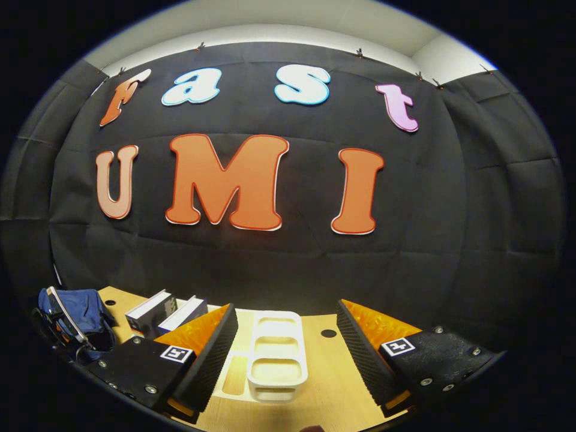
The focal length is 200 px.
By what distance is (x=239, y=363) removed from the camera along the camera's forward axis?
331 millimetres

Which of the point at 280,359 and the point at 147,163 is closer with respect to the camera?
the point at 280,359

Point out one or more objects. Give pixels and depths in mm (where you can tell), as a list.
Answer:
- bookshelf (278, 360): 253 mm
- schoolbag (74, 312)

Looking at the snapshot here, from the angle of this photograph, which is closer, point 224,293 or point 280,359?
point 280,359

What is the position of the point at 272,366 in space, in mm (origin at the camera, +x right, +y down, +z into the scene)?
(-24, 299, 238)

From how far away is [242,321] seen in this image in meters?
0.381

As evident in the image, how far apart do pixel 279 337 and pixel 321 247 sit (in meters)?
0.322

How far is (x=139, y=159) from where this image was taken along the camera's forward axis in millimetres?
476

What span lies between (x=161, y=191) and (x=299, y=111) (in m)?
0.510

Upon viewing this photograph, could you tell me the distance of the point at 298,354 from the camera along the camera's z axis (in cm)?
26.5

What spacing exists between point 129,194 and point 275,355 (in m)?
0.670

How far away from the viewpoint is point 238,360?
34.2cm

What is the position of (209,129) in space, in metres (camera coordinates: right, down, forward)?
(-0.234, -0.301, 0.495)

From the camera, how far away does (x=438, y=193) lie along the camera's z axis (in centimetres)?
57.2

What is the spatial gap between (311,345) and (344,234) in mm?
394

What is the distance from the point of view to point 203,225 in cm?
52.4

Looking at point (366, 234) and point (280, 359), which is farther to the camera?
point (366, 234)

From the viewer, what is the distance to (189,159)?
490 millimetres
